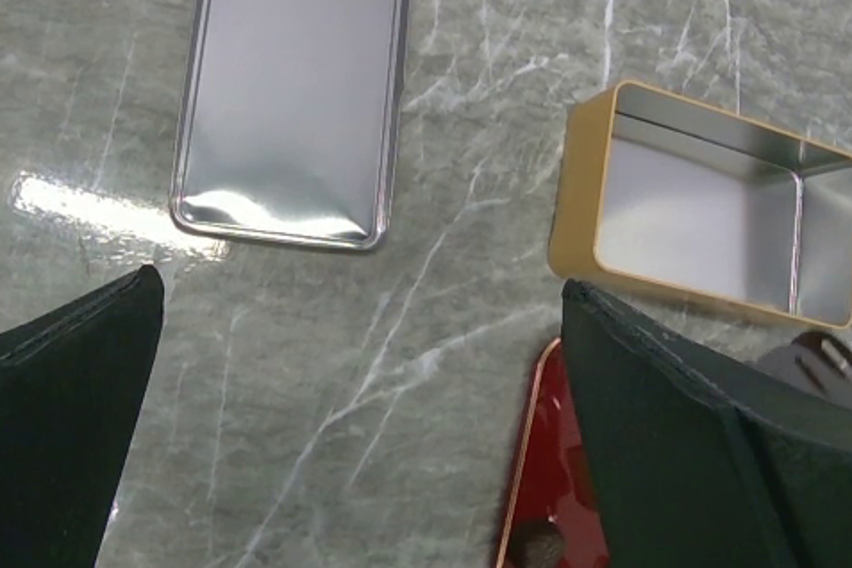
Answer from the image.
Where the tray at (542,490) is the reference, is the open gold tin at (706,204) right or left of it in the photo?
Answer: right
Which way, up or down in the image, would the open gold tin at (706,204) have to slide to end up at the tray at (542,490)?
Answer: down
fingertips past the open gold tin at (706,204) after moving the gripper 300mm forward?
Answer: yes
